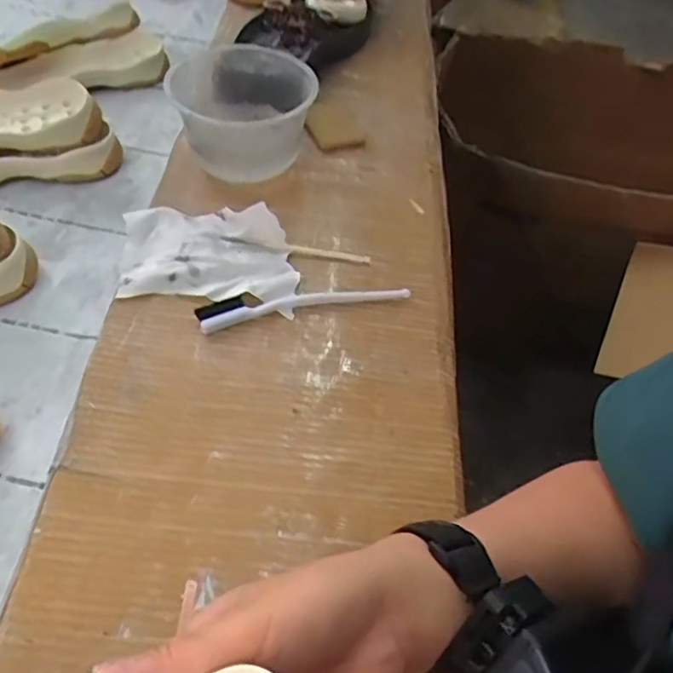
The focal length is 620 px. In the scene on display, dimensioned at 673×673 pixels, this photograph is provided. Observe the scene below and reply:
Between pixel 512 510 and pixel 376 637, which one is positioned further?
pixel 512 510

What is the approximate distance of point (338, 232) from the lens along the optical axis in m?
0.565

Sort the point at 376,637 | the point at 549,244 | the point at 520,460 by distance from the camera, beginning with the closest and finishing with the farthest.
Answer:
the point at 376,637, the point at 549,244, the point at 520,460

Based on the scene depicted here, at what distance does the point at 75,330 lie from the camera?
502mm

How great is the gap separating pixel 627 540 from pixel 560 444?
0.910 m

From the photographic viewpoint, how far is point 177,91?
54.8 cm

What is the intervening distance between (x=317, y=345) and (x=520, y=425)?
0.794 metres

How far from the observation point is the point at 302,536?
37.9 cm

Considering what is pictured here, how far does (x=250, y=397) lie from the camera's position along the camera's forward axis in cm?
44.1

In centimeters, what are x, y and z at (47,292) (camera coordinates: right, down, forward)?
(-24.7, -3.7, 53.0)

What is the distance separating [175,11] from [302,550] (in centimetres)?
83.3

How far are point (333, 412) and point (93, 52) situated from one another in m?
0.602

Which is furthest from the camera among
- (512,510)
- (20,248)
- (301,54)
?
(301,54)

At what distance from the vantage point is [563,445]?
46.01 inches

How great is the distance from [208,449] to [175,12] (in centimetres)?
75.0

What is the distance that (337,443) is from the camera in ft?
1.391

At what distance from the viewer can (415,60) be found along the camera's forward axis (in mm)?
766

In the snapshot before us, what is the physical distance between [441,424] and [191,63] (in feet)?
1.274

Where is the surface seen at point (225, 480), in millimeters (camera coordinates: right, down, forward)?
(-71, 93, 398)

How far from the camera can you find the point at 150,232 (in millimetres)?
532

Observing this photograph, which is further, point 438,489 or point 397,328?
point 397,328

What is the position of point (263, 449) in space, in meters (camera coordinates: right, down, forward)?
(-0.049, 0.076, 0.417)

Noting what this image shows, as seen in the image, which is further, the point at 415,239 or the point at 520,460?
the point at 520,460
